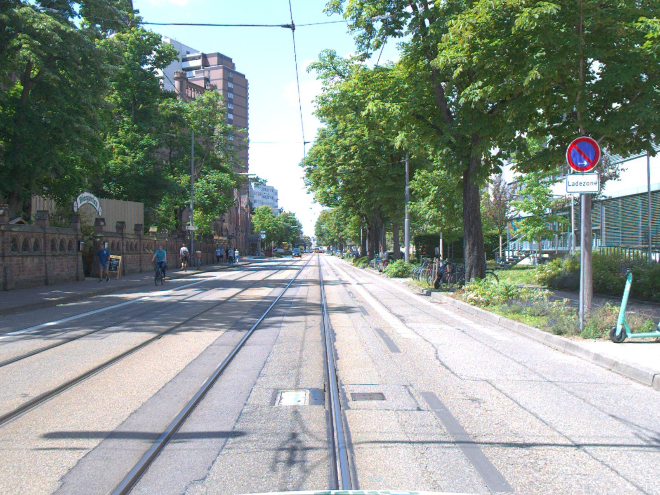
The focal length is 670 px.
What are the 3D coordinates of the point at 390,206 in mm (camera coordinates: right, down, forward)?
(3889, -2505, 42416)

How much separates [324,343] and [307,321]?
357cm

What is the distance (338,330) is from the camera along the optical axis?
13059 millimetres

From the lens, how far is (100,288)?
2740 cm

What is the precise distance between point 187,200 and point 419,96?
42.7 meters

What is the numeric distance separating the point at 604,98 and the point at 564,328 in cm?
440

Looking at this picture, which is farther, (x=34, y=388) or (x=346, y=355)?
(x=346, y=355)

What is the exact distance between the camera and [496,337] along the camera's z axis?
12.4 metres

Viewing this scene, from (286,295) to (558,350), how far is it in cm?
1273

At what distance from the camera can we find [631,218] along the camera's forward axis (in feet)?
108

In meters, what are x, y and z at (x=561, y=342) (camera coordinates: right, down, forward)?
(4.00, 1.56, 11.52)

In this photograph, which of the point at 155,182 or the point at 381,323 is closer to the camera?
the point at 381,323

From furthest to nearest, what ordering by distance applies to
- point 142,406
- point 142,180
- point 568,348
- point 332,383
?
point 142,180 > point 568,348 > point 332,383 > point 142,406

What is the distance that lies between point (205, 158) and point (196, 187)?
335cm

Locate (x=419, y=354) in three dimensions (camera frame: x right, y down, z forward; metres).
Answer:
(1.34, 1.53, 9.94)

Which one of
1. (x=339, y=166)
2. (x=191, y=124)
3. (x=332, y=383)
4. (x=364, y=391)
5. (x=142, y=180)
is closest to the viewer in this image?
(x=364, y=391)

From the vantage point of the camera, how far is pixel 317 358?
9.46m

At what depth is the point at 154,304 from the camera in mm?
19802

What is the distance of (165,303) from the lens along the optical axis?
20227 mm

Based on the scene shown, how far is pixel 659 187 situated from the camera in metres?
29.9

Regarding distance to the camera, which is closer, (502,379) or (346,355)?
(502,379)

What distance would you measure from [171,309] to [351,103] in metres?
11.1

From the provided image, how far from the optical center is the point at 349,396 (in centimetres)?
709
